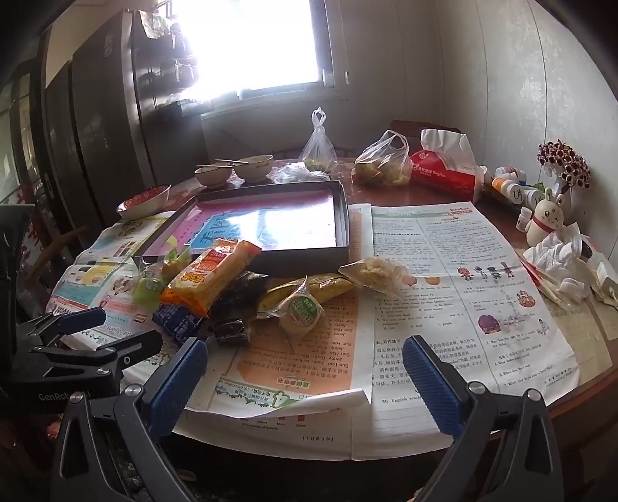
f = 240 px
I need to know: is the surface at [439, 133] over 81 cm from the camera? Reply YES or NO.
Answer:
NO
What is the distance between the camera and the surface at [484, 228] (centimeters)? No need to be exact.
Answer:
31 cm
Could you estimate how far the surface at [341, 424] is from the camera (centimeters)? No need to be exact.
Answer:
14 cm
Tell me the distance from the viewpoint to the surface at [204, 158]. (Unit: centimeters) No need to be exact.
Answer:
130 cm
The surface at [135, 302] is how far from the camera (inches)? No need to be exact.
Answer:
10 in
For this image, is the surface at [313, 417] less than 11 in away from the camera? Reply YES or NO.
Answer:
YES
